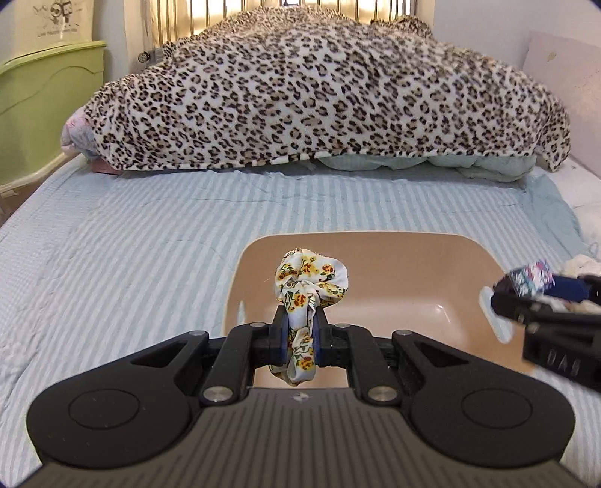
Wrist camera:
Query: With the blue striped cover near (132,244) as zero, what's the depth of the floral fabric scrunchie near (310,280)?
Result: -29 centimetres.
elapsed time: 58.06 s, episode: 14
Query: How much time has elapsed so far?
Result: 58.06 s
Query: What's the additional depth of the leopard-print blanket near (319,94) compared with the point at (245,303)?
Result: 25 centimetres.
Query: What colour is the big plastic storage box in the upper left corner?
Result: Light green
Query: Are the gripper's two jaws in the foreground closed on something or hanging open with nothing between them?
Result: They are closed on a piece of gathered fabric.
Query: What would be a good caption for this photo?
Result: A black gripper holds a floral scrunchie above a beige plastic basket on a bed.
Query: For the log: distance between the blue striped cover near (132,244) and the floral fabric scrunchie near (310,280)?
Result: 43 centimetres.
